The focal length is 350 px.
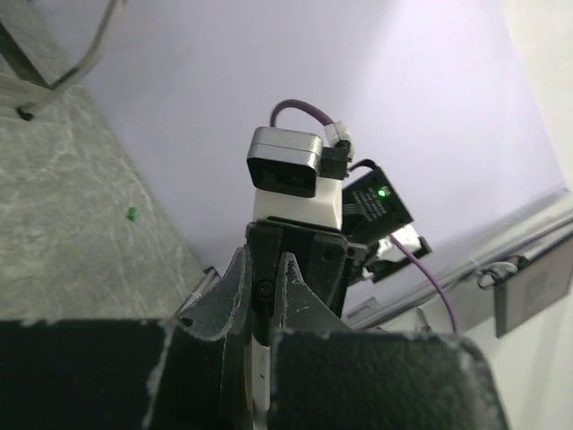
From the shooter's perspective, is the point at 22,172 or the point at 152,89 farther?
the point at 152,89

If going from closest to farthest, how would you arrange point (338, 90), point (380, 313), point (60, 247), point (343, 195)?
1. point (343, 195)
2. point (60, 247)
3. point (338, 90)
4. point (380, 313)

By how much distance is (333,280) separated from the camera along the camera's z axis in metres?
0.206

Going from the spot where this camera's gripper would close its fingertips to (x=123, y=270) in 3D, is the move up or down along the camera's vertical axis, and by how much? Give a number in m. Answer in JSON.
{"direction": "down", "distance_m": 0.065}

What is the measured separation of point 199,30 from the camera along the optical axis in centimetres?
75.4

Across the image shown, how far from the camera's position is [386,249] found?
437 millimetres

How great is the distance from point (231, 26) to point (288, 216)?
0.672 metres

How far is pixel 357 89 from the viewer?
0.772 m

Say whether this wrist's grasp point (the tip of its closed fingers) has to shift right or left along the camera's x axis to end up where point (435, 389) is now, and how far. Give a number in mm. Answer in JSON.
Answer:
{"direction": "right", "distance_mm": 19}

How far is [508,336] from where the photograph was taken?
946 mm

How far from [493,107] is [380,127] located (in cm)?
26.2

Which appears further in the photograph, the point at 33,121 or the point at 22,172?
the point at 33,121

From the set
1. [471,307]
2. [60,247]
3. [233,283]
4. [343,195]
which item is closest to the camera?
[233,283]

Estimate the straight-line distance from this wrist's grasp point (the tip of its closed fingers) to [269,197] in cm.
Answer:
8.9

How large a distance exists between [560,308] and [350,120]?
0.768m

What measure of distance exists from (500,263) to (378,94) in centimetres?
43.0

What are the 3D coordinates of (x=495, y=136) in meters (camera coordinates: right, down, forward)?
(0.484, -0.186, 0.800)

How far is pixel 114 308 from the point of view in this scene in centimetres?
47.5

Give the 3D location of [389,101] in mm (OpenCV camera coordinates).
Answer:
(231, -258, 778)

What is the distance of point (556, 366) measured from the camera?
962mm

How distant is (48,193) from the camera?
475 mm

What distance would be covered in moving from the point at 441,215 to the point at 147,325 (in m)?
0.885

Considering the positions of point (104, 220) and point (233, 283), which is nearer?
point (233, 283)

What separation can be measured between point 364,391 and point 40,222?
514 mm

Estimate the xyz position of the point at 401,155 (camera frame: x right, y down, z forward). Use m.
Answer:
(0.267, -0.142, 0.804)

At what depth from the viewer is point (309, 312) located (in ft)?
0.272

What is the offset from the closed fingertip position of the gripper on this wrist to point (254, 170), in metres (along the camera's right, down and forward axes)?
(-0.013, -0.046, 0.064)
